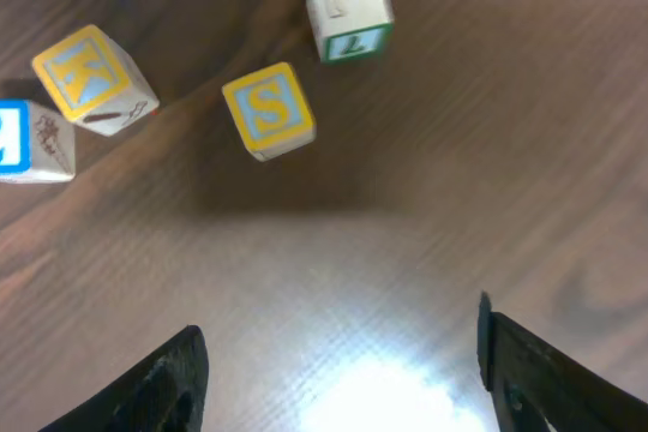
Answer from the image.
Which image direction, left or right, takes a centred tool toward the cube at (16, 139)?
left

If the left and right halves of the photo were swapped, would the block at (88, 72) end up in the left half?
no

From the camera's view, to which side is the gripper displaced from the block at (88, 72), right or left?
right

